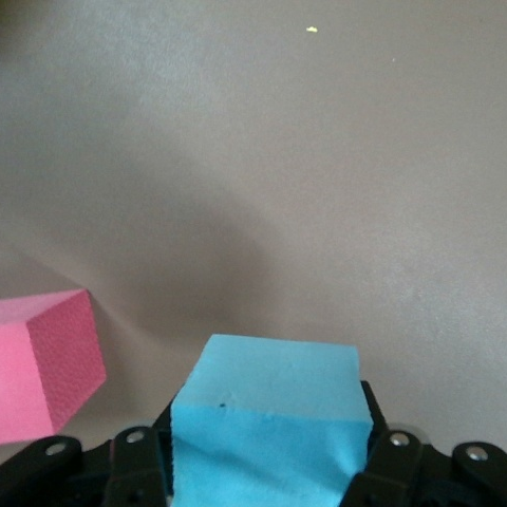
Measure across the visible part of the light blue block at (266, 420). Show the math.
True span ≈ 5.8 cm
Endpoints: (172, 420), (371, 420)
Span in pixels = 371 - 172 = 199 px
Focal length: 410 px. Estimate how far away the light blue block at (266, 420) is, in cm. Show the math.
Distance = focal length × true span / span in pixels = 410 × 5.8 / 199 = 11.9 cm
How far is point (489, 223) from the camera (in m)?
0.253
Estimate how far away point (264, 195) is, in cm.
24.1
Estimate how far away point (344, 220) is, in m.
0.247
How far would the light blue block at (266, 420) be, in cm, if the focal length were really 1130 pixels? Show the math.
Distance = focal length × true span / span in pixels = 1130 × 5.8 / 199 = 32.9 cm
